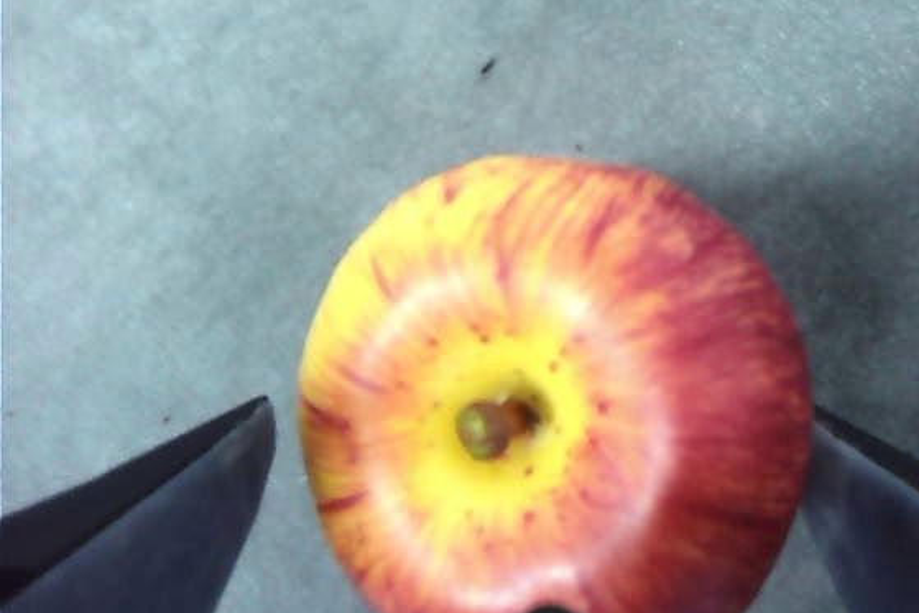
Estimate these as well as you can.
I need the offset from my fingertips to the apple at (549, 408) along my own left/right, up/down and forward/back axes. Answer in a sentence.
The displacement from the fingertips to the apple at (549, 408) in the end-effector frame is 0.1 cm right, 2.4 cm up and 3.6 cm back.
